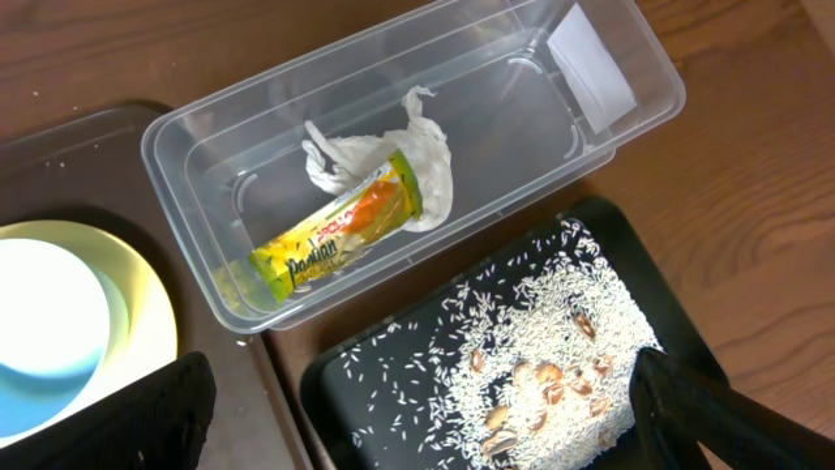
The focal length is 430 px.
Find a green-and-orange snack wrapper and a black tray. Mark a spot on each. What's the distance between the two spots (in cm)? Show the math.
Green-and-orange snack wrapper: pixel (332, 236), depth ~ 30.8 cm
Black tray: pixel (334, 402), depth ~ 31.5 cm
Offset across the image ~ 12.4 cm
Depth offset = 31.5 - 30.8 = 0.7 cm
Total distance = sqrt(offset across the image**2 + depth offset**2) = sqrt(12.4**2 + 0.7**2) = 12.4 cm
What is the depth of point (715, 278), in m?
0.364
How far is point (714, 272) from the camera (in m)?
0.365
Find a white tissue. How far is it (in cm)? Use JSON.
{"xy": [360, 152], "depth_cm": 31.9}
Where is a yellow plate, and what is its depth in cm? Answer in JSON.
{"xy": [108, 255], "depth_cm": 29.7}
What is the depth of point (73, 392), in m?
0.283
